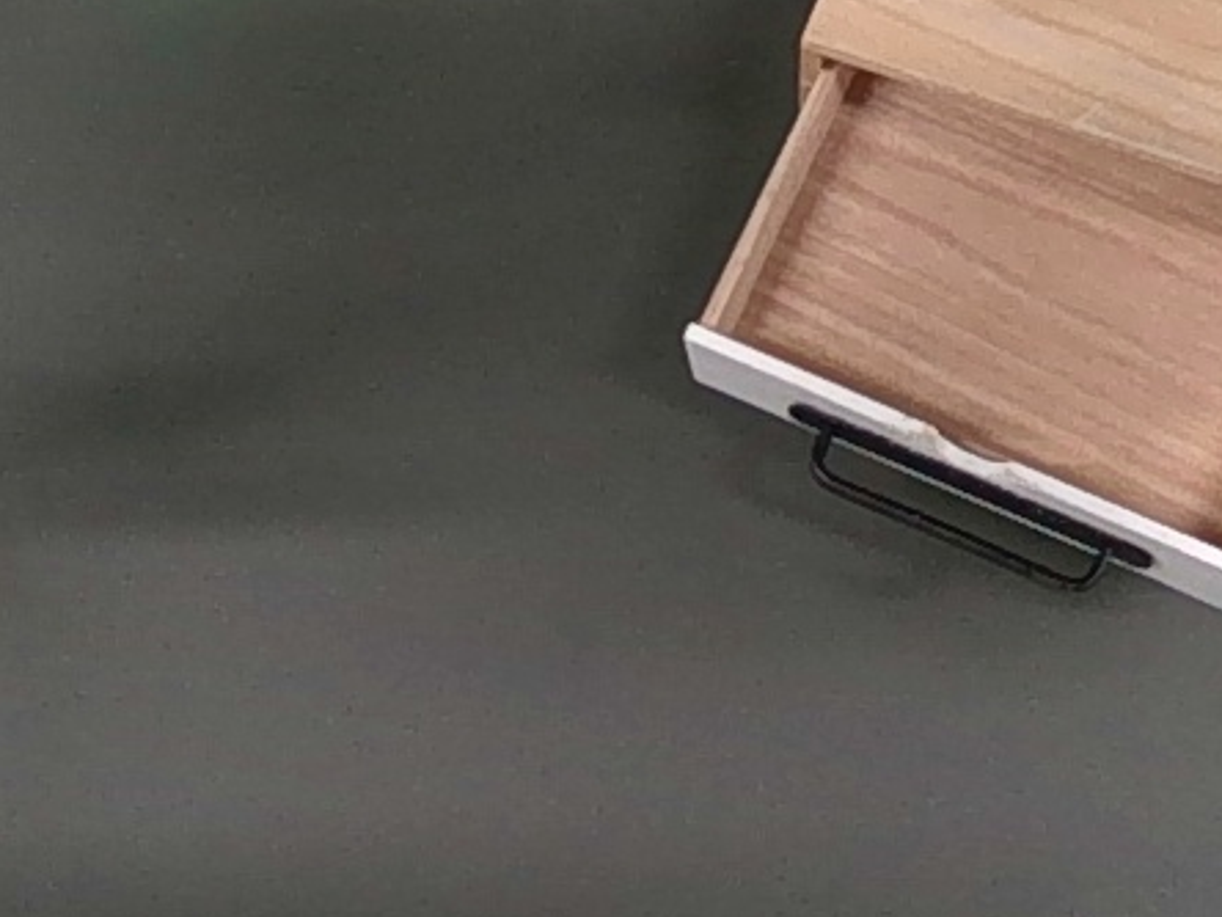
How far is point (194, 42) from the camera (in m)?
1.22
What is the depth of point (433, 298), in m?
1.15
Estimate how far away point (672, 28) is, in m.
1.20
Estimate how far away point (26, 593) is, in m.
1.08
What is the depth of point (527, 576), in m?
1.08
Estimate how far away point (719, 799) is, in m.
1.03
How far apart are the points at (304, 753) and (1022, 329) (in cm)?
48.0
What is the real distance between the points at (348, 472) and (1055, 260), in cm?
44.5
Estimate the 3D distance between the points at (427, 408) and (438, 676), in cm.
16.9
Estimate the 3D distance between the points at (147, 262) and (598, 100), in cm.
31.3
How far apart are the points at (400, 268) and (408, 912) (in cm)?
40.1
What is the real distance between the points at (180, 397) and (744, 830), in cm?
44.2
